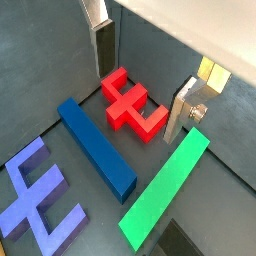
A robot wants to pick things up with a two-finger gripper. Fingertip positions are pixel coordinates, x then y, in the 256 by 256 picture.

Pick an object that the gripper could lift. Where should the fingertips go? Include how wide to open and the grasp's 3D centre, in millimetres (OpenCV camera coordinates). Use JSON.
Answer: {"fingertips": [[84, 170], [102, 128]], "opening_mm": 79, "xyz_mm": [-64, 29, 319]}

